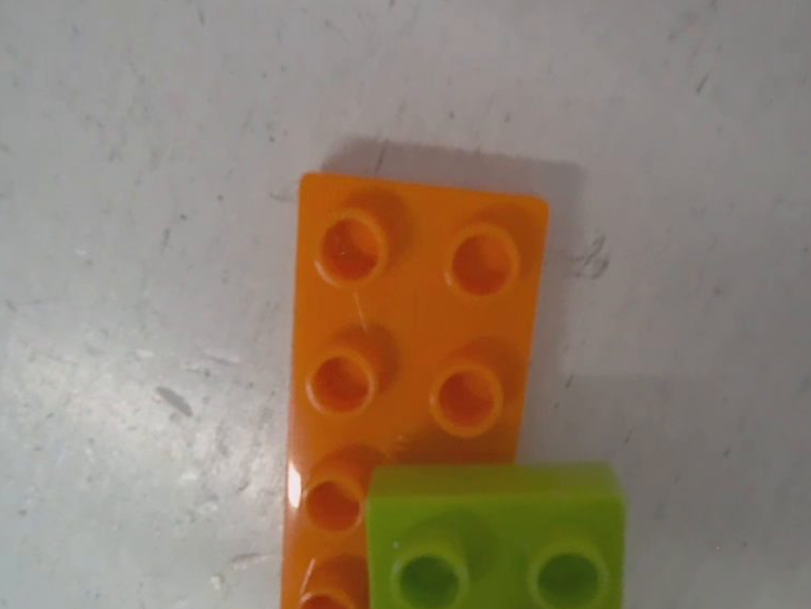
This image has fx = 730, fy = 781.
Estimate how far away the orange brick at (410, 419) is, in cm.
9.8
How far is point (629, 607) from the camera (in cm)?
11.3
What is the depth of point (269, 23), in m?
0.095
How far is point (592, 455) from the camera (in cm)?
10.7
